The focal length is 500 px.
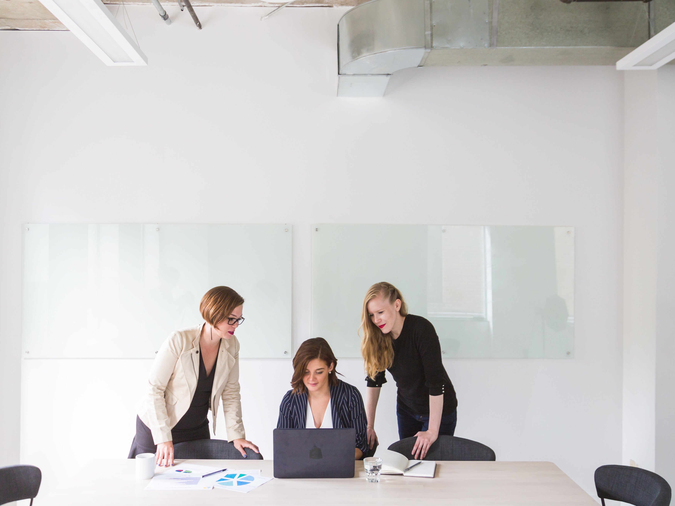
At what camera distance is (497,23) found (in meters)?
2.96

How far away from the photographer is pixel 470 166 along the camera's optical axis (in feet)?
11.9

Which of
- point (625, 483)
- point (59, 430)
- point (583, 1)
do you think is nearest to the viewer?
point (625, 483)

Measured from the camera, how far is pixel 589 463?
360cm

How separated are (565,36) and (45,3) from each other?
8.92 ft

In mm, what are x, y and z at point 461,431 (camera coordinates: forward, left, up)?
(3569, -886, -1278)

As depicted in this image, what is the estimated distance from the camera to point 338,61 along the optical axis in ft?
10.7

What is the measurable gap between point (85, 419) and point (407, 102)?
324 cm

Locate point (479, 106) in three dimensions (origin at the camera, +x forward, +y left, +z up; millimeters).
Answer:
(3641, -1034, 1067)

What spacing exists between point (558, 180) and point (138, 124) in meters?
3.07

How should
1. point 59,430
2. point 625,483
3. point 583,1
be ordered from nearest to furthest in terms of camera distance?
point 625,483
point 583,1
point 59,430

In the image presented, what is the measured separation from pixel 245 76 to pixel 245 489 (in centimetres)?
273

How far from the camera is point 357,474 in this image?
7.49ft

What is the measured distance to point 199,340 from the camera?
104 inches

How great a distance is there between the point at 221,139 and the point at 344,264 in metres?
1.26

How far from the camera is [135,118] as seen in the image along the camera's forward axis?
3.57 m

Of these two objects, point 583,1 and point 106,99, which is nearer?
point 583,1

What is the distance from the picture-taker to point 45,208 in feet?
11.7

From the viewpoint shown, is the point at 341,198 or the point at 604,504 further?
the point at 341,198

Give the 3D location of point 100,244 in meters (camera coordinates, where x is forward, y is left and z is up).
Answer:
(3.54, 1.70, 0.06)

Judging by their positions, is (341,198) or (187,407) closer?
(187,407)

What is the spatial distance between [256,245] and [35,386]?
6.13 ft

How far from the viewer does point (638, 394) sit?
11.4ft
